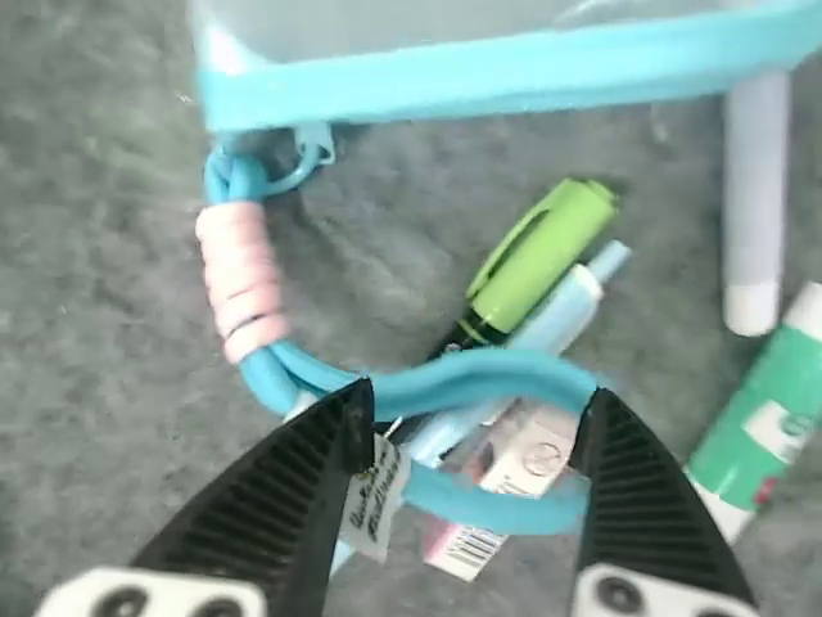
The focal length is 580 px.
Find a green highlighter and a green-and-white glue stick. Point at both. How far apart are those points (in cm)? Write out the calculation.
Green highlighter: at (560, 225), depth ~ 13.5 cm
Green-and-white glue stick: at (760, 433), depth ~ 14.7 cm
Gap in the image plane ~ 7.4 cm
Depth gap = 14.7 - 13.5 = 1.2 cm
Distance = sqrt(gap in the image plane**2 + depth gap**2) = sqrt(7.4**2 + 1.2**2) = 7.5 cm
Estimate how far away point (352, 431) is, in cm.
11.5
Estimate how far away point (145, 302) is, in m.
0.147
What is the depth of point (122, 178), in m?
0.136
